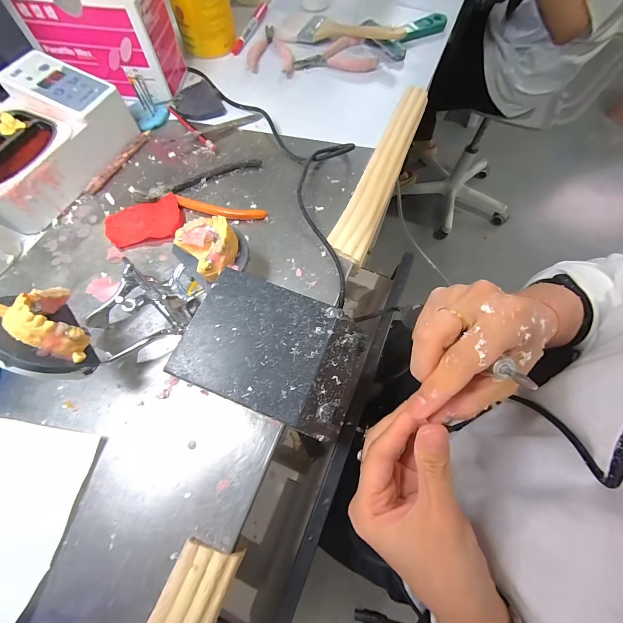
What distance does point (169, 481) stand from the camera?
23.3 cm

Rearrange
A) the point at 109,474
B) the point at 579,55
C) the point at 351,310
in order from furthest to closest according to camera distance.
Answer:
the point at 579,55 > the point at 351,310 > the point at 109,474

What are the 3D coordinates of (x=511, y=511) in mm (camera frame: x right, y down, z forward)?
(154, 154, 226)

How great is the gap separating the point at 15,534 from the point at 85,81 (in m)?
0.438

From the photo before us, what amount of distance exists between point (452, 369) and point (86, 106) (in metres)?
0.443

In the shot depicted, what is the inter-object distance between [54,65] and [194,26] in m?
0.197

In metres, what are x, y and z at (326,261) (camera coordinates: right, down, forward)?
(0.017, -0.054, 0.317)

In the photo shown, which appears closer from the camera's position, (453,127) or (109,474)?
(109,474)

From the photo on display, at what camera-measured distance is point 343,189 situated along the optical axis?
1.174 ft

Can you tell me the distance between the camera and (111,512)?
22.4 centimetres

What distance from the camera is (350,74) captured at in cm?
44.8

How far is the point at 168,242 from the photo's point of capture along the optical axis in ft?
1.051

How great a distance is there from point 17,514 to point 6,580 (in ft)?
0.127

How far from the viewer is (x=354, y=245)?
320mm

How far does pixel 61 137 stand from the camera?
1.014 feet

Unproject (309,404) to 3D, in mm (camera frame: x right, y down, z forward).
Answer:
(-1, 58, 183)

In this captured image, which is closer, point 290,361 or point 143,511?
point 290,361

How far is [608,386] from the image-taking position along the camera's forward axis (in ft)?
0.696

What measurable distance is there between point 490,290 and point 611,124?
2219mm

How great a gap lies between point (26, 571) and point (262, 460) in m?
0.174

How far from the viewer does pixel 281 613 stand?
12.34 inches

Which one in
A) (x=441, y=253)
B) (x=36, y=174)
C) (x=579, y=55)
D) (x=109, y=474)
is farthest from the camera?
(x=441, y=253)

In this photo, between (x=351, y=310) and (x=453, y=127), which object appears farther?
(x=453, y=127)
